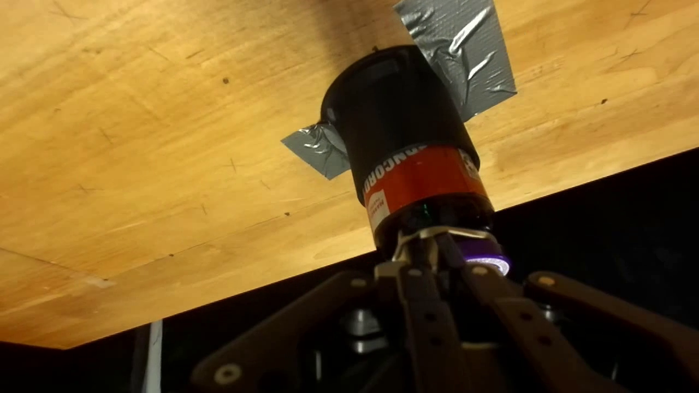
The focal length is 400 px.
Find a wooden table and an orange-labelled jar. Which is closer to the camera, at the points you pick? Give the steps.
Wooden table: at (165, 137), depth ≈ 27.5 cm
Orange-labelled jar: at (427, 171), depth ≈ 21.8 cm
Depths: 21.8 < 27.5
Closer to the camera: orange-labelled jar
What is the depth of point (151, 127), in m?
0.27
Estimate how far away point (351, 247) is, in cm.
49.0
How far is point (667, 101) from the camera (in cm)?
35.4
